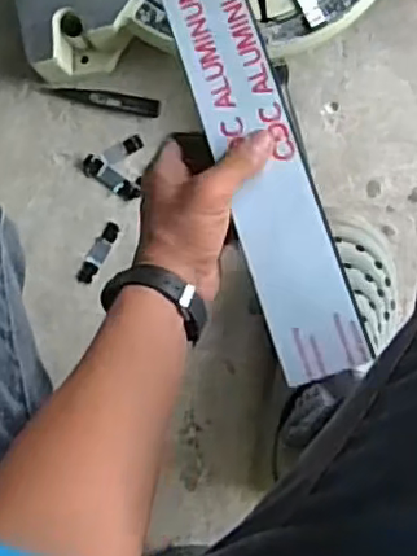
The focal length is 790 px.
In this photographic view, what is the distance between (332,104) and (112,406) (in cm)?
46.2

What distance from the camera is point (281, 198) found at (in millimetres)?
548

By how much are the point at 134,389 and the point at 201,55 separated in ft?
0.854

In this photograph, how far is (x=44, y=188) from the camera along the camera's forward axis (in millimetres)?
819

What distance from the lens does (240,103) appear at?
56.6 centimetres

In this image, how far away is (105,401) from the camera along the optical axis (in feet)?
1.459

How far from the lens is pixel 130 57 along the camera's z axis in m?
0.790

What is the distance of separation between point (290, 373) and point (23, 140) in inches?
16.43

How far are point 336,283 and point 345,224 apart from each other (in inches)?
8.25

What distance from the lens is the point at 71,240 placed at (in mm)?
822

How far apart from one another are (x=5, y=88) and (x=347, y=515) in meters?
0.591

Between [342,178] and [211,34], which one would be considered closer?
[211,34]

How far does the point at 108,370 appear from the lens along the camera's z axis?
0.461 m

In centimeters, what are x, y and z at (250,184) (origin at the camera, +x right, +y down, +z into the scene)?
(3.0, -6.6, 54.8)

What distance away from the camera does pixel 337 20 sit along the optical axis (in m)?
0.709

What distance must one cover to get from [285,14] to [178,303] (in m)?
0.343

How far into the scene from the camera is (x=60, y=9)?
0.730 m

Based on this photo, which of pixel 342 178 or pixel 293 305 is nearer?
pixel 293 305

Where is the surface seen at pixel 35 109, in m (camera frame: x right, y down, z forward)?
(-0.180, -0.177, 0.814)

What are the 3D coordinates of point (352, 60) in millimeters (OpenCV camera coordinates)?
(150, -226, 786)

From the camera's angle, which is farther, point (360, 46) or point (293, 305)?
point (360, 46)
